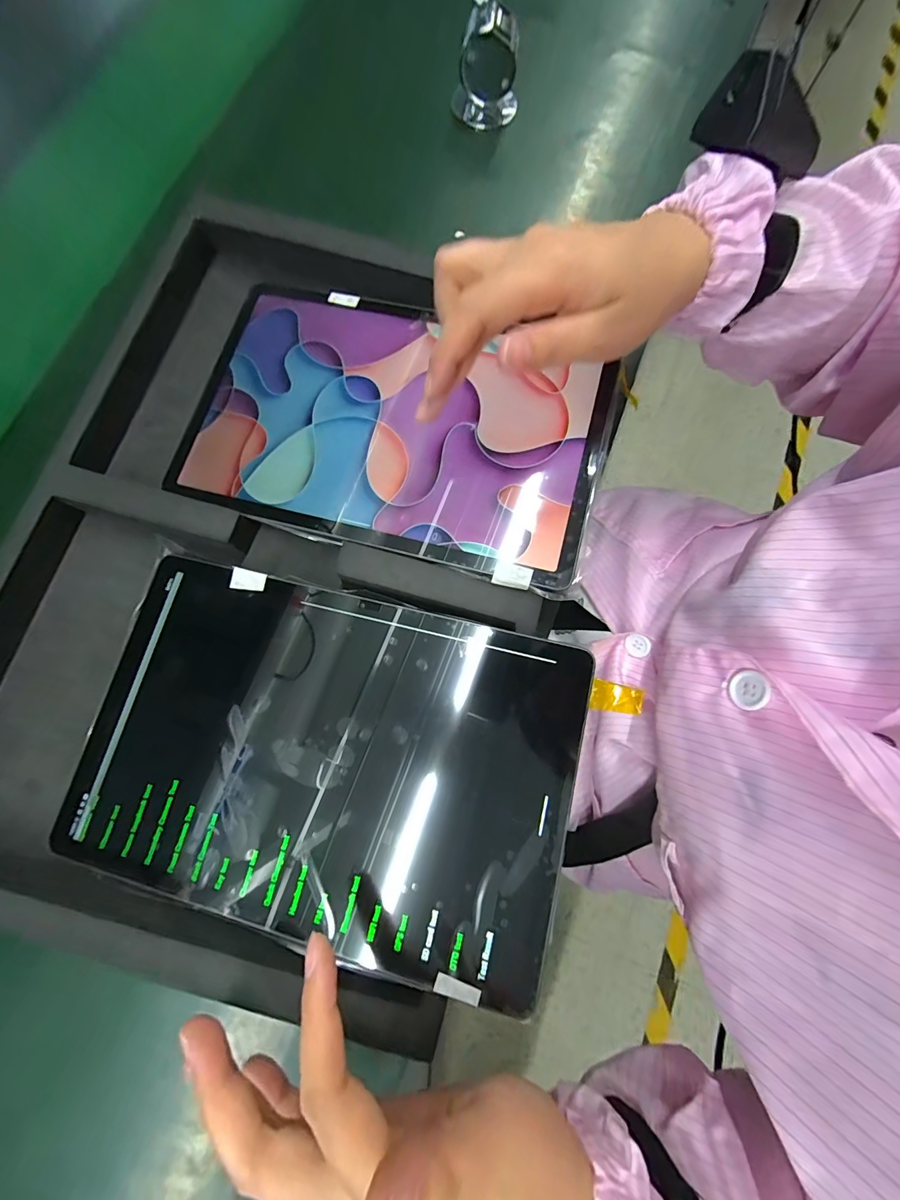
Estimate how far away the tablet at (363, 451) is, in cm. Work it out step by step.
Edges: (211, 375), (596, 479)
Actual size ≈ 24.5 cm
Size in the image = √((596 - 211)² + (479 - 375)²) = 399 px
Focal length ≈ 420 px
Depth = focal length × actual size / size in the image = 420 × 24.5 / 399 = 25.8 cm
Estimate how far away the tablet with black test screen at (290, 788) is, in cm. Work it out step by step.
Edges: (95, 720), (563, 850)
Actual size ≈ 25.3 cm
Size in the image = √((563 - 95)² + (850 - 720)²) = 486 px
Depth = focal length × actual size / size in the image = 420 × 25.3 / 486 = 21.9 cm
